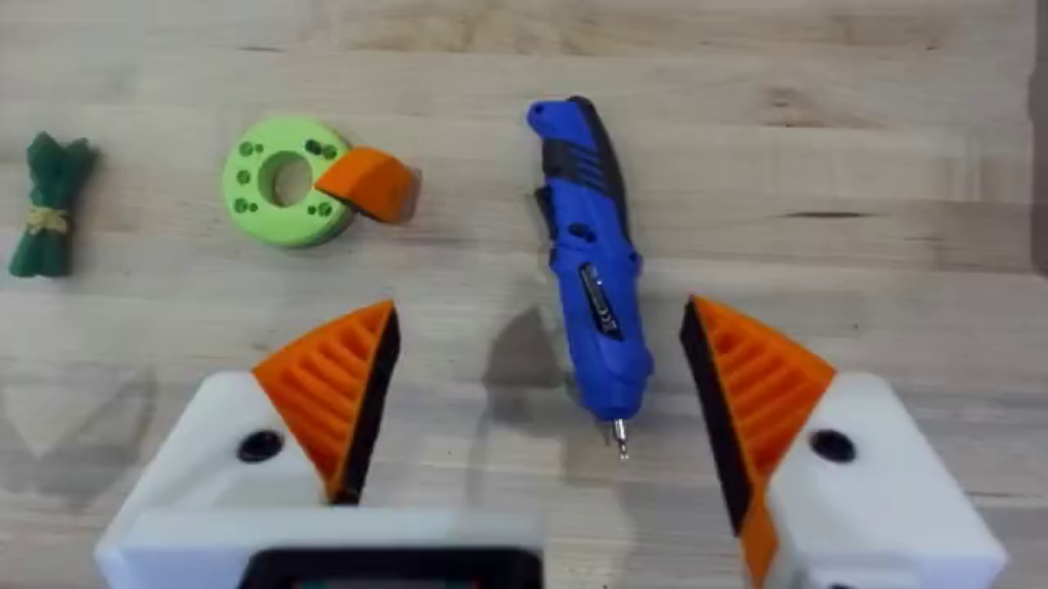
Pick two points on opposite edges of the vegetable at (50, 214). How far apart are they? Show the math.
Real span: about 9.4 cm
Edges: (38, 276), (65, 143)
Apparent span = sqrt((65 - 38)^2 + (276 - 143)^2) = 136 px
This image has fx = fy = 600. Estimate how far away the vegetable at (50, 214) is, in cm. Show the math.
Depth = focal length * real span / apparent span = 600 * 9.4 / 136 = 41.5 cm
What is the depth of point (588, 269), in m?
0.355
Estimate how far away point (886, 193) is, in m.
0.388
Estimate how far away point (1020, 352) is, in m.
0.374
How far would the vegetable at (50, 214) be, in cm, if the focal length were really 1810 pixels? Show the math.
Depth = focal length * real span / apparent span = 1810 * 9.4 / 136 = 125.1 cm
